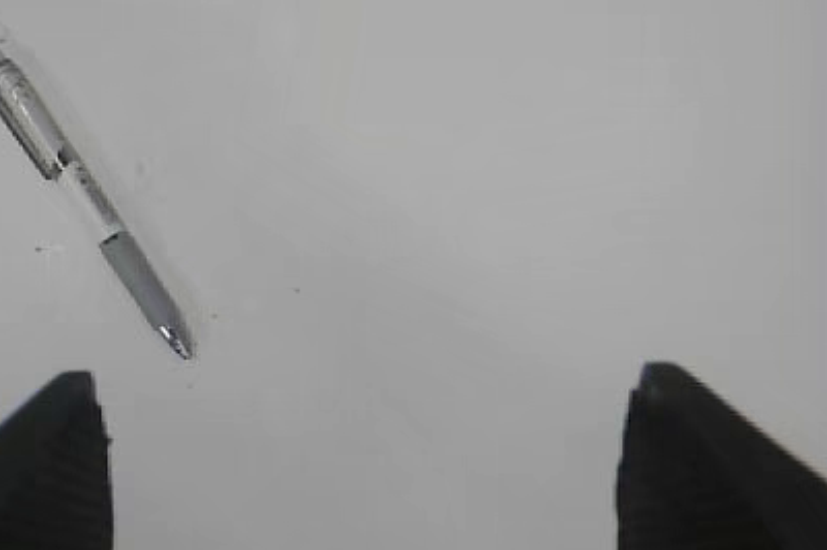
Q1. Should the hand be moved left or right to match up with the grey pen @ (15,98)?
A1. left

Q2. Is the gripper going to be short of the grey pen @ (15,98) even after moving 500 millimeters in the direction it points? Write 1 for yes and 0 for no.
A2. 0

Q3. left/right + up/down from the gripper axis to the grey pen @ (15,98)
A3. 131 millimeters left, 62 millimeters down

